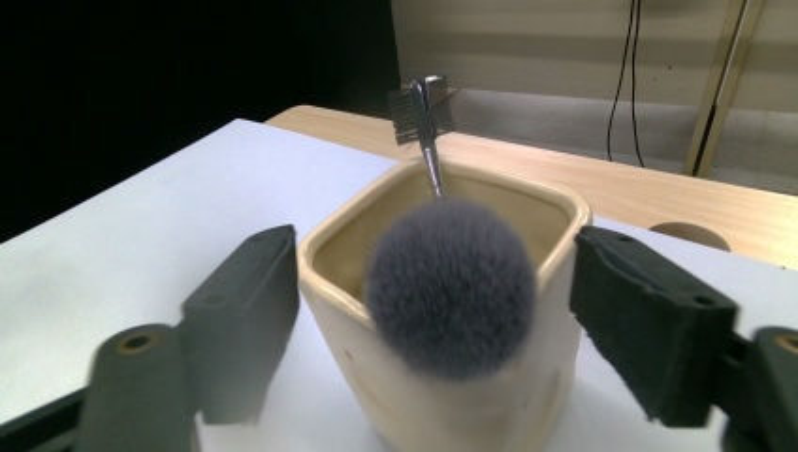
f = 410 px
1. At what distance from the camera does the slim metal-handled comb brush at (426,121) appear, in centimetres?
About 16.8cm
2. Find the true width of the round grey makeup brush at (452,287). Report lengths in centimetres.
About 3.0cm
